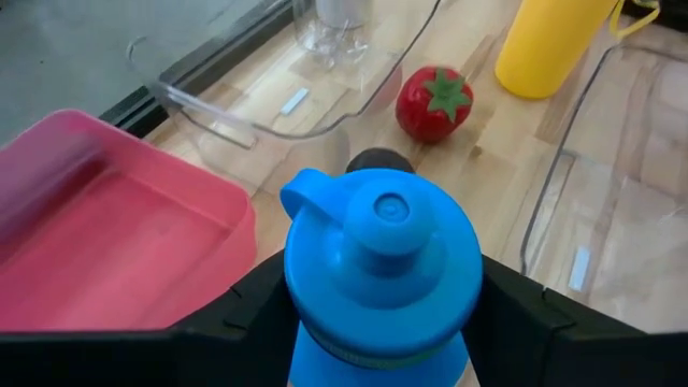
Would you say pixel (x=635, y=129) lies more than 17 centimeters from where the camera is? Yes.
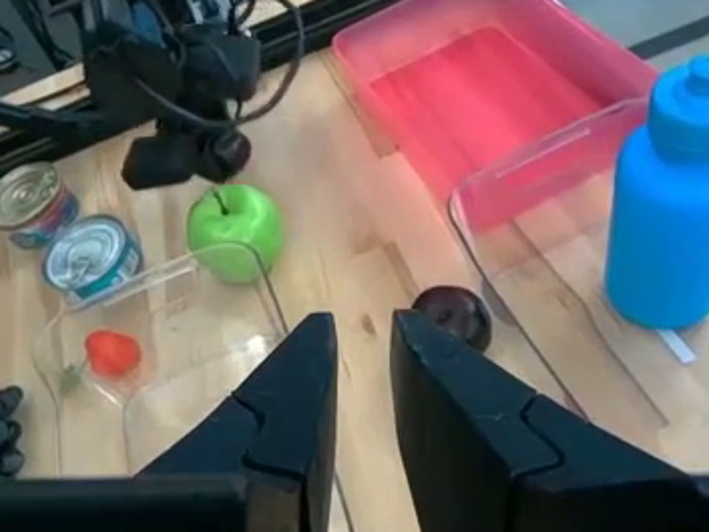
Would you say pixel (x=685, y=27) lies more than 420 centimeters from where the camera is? No.
